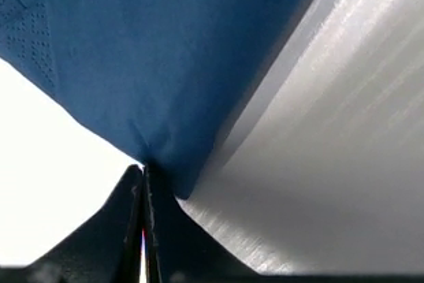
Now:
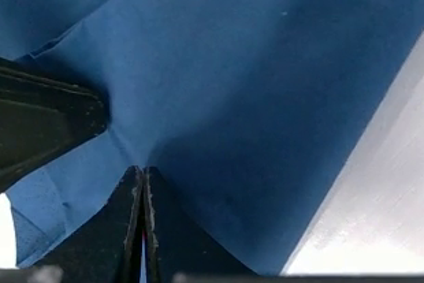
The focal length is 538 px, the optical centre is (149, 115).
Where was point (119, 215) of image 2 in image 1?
on the gripper
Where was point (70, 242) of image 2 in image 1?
on the gripper
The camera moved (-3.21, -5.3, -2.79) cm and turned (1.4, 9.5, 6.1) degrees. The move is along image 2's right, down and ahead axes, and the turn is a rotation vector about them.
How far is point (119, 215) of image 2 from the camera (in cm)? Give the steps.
In image 1: it moves with the camera, so can't triangulate
Estimated depth ≈ 10.7 cm
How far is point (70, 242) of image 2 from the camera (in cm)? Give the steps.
In image 1: it moves with the camera, so can't triangulate
Estimated depth ≈ 9.2 cm
